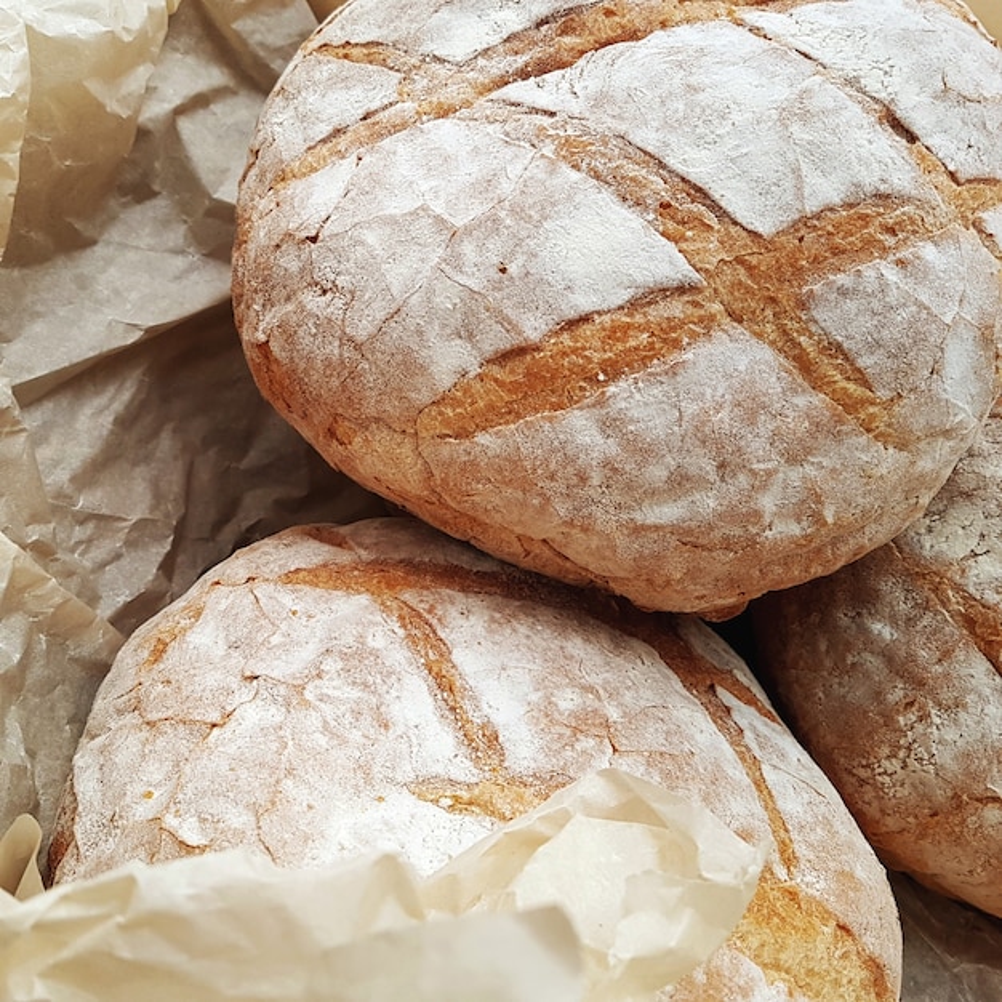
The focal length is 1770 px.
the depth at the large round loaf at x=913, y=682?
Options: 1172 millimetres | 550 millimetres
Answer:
550 millimetres
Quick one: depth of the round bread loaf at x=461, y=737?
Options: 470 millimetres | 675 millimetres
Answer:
470 millimetres
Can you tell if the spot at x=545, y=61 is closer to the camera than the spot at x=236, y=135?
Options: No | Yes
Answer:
Yes
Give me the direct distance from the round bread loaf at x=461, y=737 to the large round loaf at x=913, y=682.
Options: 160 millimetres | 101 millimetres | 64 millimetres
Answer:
160 millimetres
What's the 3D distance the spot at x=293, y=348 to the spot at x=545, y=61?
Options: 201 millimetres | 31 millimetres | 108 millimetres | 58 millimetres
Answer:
108 millimetres
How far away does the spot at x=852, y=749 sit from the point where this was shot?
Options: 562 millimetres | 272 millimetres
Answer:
562 millimetres
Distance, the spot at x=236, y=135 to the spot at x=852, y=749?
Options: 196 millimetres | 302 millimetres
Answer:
302 millimetres
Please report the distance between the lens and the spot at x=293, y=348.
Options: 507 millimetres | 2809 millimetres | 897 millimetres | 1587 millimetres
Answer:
507 millimetres
